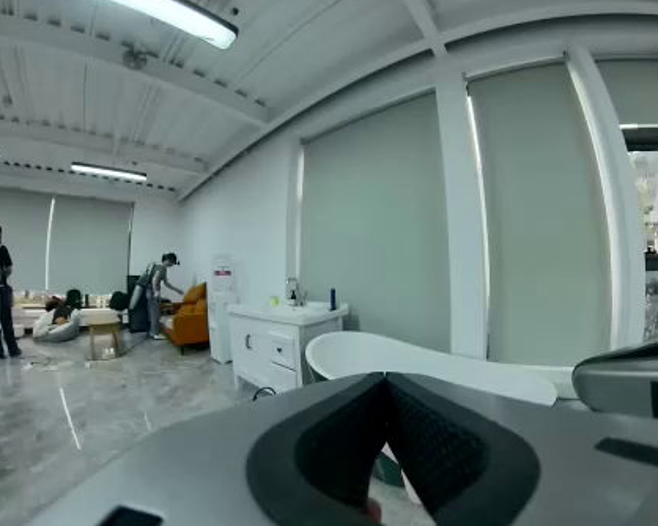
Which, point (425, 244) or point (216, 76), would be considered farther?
point (216, 76)

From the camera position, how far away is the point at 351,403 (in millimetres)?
85

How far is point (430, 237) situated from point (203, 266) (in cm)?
377.9

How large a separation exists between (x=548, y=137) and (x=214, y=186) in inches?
174.50

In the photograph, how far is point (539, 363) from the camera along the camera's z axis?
1042 mm

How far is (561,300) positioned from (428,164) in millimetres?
1310

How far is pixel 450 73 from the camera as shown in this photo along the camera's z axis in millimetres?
1331

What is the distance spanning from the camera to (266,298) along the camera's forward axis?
8.647ft

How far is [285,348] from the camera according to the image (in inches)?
63.73

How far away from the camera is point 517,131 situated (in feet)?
3.743

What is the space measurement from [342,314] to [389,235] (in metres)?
0.718

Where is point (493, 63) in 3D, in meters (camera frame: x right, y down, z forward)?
(1.104, -1.476, 1.135)

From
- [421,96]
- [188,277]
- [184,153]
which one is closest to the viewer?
[421,96]

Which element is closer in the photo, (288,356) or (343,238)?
(288,356)

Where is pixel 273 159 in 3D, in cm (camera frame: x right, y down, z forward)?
(-68.2, -119.1, 269.3)

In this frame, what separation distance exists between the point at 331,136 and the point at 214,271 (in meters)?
2.096

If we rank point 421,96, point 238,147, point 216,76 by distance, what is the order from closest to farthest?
point 421,96 < point 216,76 < point 238,147

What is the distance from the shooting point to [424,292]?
1586 mm

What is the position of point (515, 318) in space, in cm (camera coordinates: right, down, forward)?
(113.9, 36.4, 116.7)

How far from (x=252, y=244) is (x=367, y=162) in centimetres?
166.7

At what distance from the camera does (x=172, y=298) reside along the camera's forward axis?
179.50 inches

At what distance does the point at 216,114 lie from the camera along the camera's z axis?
2.522 m
